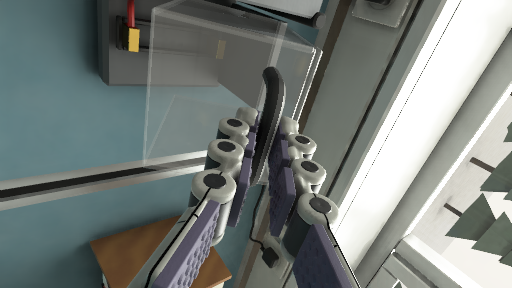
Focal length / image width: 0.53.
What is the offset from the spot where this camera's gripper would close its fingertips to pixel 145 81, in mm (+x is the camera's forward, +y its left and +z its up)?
(174, 133, 73)

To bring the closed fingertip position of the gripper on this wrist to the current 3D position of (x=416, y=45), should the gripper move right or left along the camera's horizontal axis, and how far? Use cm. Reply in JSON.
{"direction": "right", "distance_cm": 22.8}

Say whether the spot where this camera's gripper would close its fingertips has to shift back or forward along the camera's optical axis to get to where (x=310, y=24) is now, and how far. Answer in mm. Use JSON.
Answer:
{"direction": "forward", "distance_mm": 104}

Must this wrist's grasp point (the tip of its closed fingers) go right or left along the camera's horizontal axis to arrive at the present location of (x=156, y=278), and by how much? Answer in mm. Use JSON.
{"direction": "left", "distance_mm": 25}

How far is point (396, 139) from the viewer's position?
0.533m

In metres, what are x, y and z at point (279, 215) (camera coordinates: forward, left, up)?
(0.103, -0.009, -0.026)

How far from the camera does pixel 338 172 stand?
1.789 feet

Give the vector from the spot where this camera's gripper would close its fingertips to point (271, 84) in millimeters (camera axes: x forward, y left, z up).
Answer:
(-10, -4, 30)

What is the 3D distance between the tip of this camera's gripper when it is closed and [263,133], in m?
0.008

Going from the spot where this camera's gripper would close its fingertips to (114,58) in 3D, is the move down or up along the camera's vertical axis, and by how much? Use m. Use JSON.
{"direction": "up", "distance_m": 0.090}

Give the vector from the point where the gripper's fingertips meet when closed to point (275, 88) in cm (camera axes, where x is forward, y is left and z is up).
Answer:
(-1.2, -0.6, 2.7)

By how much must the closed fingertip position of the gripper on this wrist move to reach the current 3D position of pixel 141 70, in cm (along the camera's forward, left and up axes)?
(16.5, 13.4, 8.3)

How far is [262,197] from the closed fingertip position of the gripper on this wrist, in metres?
0.534

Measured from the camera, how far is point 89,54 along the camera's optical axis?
0.992 ft

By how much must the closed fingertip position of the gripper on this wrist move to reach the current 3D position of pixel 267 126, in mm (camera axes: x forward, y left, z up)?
(-8, -2, 9)

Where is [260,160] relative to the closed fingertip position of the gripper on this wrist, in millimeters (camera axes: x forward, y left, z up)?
(2, 1, -9)

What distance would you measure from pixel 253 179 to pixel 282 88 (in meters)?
0.054

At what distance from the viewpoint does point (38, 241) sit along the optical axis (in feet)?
1.255
